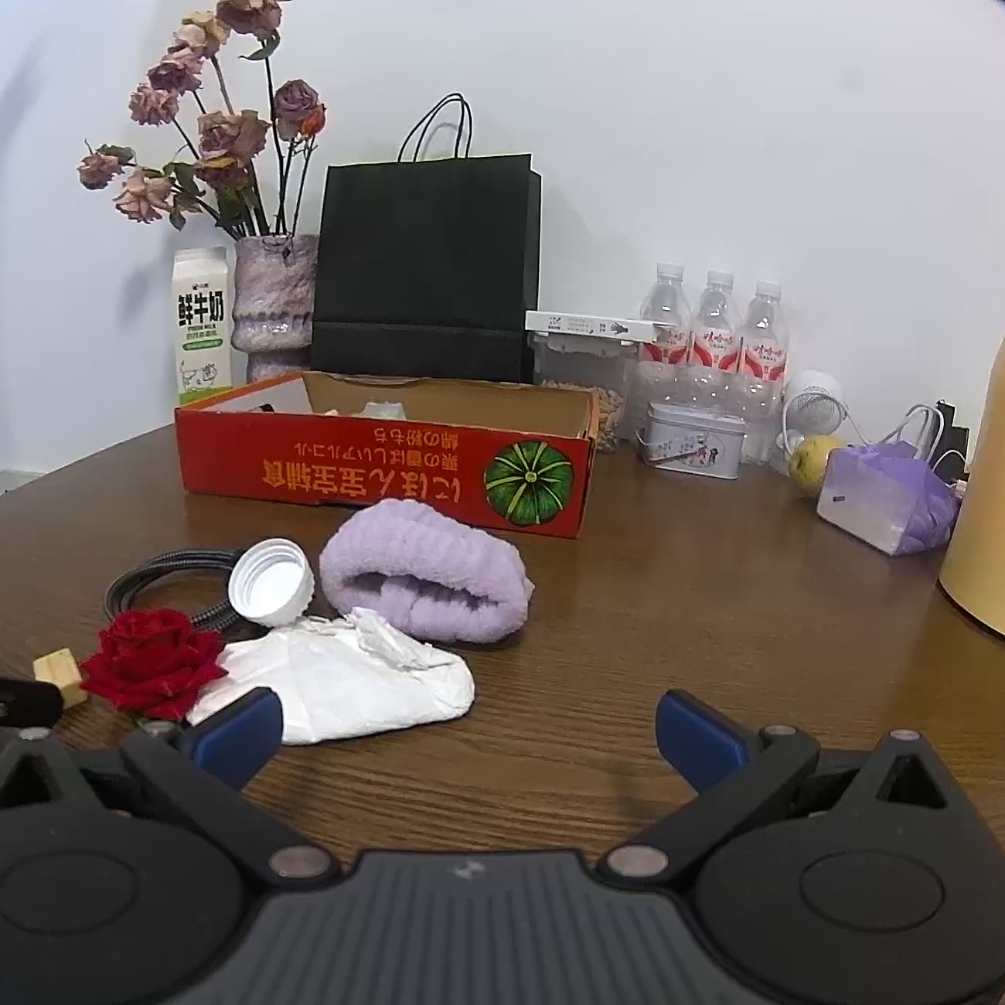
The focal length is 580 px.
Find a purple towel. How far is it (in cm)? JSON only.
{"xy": [441, 580], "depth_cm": 25.1}
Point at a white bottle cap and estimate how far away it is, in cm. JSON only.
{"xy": [270, 580], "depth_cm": 25.6}
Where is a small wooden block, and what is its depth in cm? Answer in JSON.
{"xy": [55, 668], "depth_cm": 20.2}
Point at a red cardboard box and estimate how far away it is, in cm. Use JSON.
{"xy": [493, 455], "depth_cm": 37.4}
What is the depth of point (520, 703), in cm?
23.1
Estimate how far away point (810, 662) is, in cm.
26.2
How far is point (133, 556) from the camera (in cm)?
33.3
